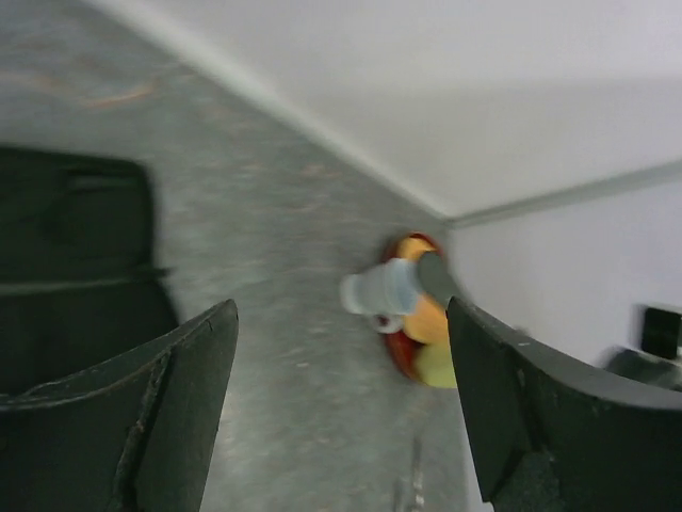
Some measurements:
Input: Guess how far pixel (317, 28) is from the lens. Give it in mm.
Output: 502
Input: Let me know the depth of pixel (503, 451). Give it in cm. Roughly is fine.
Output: 10
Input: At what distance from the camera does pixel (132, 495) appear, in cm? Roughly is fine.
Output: 8
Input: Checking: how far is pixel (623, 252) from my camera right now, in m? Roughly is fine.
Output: 0.83
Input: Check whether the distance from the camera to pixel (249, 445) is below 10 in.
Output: No.
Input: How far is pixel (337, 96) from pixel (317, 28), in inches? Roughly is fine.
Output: 5
